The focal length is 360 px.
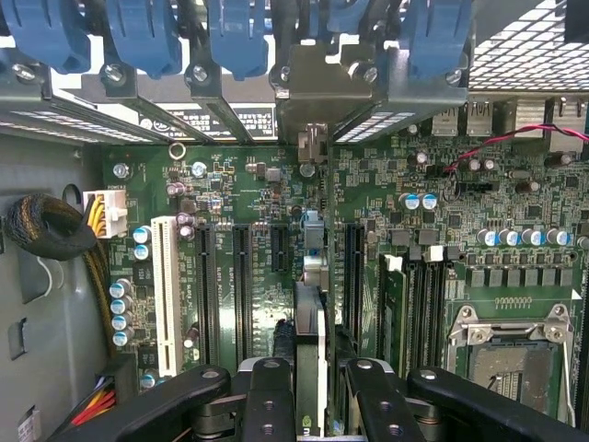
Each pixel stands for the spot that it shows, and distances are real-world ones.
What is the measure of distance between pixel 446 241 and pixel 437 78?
0.14 m

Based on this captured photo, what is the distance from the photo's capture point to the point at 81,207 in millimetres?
184

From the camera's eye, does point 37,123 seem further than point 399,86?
Yes

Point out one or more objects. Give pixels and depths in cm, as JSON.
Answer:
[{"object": "motherboard", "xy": [259, 193], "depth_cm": 19.8}, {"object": "gpu", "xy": [310, 317], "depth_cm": 13.2}]

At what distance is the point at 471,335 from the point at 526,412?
0.14m

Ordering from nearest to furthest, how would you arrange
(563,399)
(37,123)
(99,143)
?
1. (37,123)
2. (99,143)
3. (563,399)

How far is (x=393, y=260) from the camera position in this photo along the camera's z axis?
18.6 cm

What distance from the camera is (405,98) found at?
89 mm

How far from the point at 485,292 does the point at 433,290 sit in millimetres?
32

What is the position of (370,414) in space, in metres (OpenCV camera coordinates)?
(0.017, 0.042, 0.079)

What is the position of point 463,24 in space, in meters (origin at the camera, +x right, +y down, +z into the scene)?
(0.034, -0.040, 0.072)

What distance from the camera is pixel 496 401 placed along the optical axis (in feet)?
0.29

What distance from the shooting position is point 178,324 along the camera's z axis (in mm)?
198

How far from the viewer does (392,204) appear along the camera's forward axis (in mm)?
201

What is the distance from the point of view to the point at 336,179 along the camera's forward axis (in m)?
0.20

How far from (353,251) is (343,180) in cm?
4.0

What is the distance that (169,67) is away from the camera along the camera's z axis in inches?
3.11

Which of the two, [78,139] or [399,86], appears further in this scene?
[78,139]
